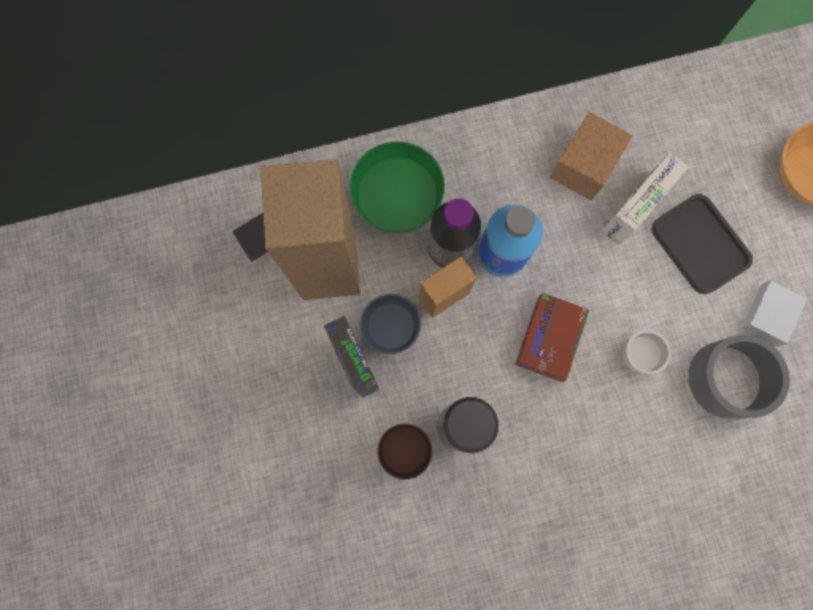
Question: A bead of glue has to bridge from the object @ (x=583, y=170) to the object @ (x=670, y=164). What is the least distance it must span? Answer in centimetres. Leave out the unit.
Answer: 3.2

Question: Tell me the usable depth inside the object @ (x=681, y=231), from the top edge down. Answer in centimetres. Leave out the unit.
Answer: 0.8

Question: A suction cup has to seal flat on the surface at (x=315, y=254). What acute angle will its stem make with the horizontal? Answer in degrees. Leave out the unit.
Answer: 0

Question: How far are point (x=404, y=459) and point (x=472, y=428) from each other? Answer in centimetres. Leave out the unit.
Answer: 14.9

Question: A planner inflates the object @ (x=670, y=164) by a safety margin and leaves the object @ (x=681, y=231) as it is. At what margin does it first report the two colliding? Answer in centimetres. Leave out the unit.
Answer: 1.4

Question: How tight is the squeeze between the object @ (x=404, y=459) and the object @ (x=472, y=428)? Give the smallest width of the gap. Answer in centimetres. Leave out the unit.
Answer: 1.3

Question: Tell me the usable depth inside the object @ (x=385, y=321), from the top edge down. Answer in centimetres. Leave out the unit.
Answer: 1.5

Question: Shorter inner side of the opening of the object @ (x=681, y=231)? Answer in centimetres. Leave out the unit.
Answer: 7.0

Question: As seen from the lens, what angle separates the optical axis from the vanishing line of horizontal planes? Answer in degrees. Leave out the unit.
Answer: 79

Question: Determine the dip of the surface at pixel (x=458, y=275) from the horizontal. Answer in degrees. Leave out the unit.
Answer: 1

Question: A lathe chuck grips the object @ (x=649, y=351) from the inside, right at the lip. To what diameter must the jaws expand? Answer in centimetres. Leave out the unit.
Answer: 4.4

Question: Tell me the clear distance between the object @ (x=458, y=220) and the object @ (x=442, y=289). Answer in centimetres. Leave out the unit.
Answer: 0.6

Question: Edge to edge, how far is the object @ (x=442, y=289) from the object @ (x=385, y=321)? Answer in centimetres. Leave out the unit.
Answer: 1.1

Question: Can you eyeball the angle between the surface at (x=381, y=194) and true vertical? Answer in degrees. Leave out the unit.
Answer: 90

